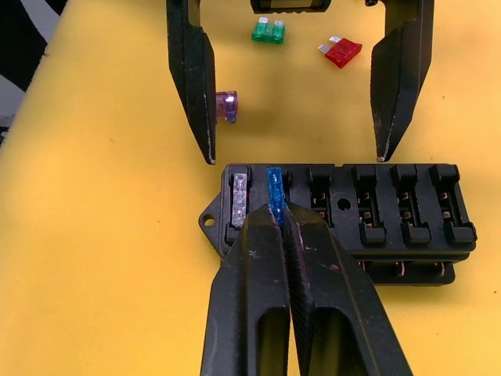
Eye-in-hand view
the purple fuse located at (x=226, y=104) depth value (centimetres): 15
